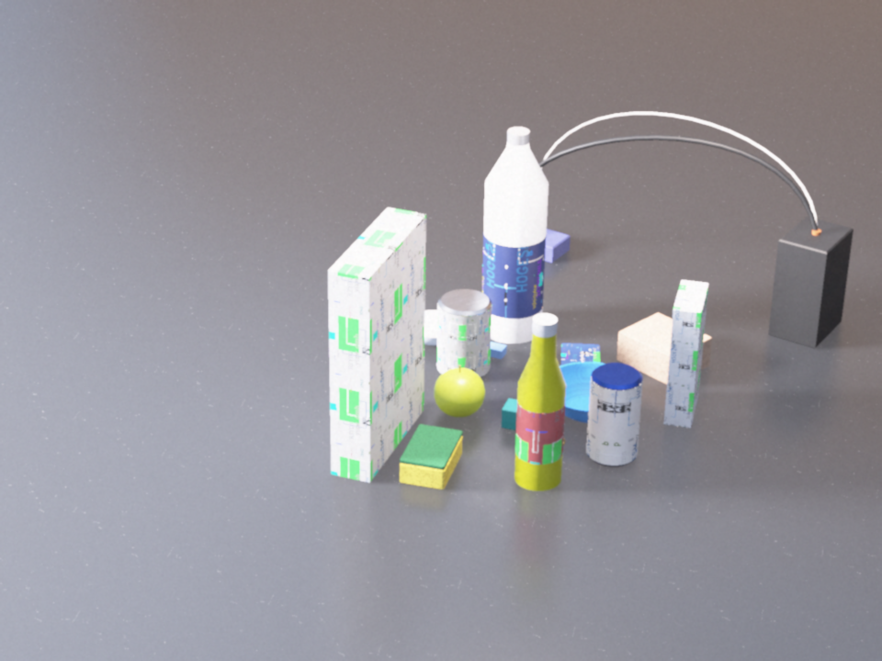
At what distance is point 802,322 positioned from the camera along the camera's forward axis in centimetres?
277.2

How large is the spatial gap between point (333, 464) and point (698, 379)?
519 millimetres

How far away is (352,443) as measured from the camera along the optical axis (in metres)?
2.439

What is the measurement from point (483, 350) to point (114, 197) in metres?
0.832

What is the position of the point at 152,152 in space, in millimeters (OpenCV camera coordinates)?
(-501, -308, 3357)

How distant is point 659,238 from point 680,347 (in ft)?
1.918

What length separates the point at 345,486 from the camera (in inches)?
96.50

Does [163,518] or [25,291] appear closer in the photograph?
[163,518]

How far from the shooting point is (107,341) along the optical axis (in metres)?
2.769

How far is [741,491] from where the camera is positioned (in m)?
2.453

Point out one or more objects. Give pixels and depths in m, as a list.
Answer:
- can (464, 331): 2.642 m
- box (377, 342): 2.387 m

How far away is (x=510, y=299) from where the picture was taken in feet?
9.012

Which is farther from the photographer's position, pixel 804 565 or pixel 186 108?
pixel 186 108

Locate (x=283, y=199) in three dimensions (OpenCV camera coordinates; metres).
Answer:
(-0.260, -0.216, 3.197)

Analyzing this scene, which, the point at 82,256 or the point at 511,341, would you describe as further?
the point at 82,256

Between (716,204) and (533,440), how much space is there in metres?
0.929

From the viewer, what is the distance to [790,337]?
279.3 centimetres

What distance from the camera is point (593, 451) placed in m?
2.497
